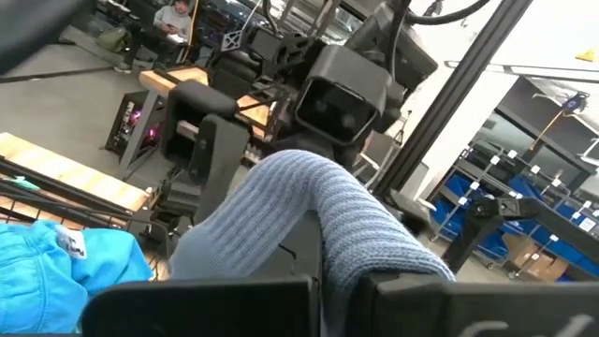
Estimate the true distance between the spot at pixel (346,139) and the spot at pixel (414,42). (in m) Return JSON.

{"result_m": 0.085}

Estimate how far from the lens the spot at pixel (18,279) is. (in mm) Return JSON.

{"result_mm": 280}

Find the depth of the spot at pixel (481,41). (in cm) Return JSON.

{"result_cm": 48.0}

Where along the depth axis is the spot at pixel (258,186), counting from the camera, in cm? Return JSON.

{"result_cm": 11.0}

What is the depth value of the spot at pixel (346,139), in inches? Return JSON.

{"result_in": 7.7}

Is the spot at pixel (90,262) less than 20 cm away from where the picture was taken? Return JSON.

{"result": false}

